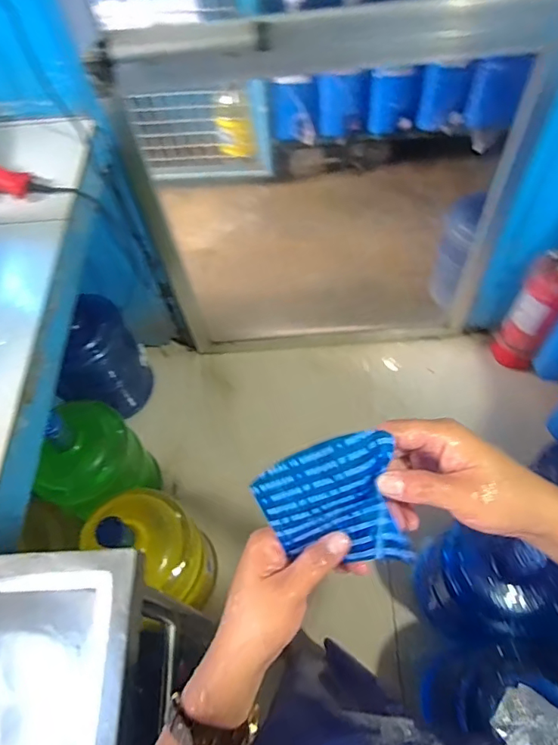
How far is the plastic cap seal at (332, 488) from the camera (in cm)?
32.0
